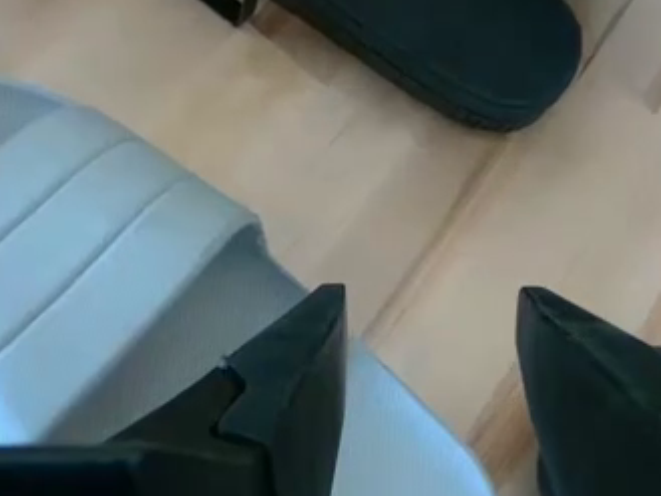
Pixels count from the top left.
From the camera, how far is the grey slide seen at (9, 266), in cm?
17.7 cm.

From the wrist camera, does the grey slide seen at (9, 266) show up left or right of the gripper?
Left.

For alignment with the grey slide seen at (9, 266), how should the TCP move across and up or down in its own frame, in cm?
Left: 11.0 cm, down: 2.2 cm.

